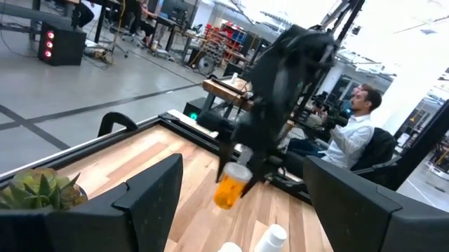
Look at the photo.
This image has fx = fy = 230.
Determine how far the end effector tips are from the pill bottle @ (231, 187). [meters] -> 0.253
